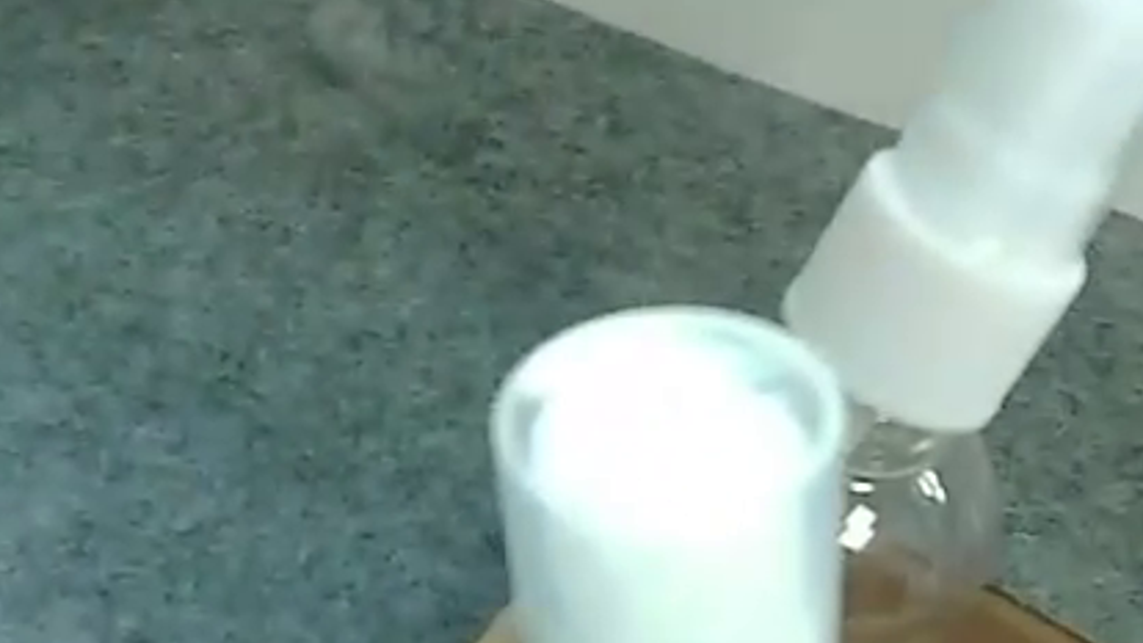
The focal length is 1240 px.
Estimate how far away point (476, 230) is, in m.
0.27
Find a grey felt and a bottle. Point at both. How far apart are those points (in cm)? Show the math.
Grey felt: pixel (128, 216), depth ≈ 26.5 cm
Bottle: pixel (945, 271), depth ≈ 10.6 cm
Difference in the image plane ≈ 13.2 cm
Depth difference = 26.5 - 10.6 = 15.9 cm
Total distance = √(difference in the image plane² + depth difference²) = √(13.2² + 15.9²) = 20.7 cm
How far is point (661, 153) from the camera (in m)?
0.29
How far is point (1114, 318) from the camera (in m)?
0.28
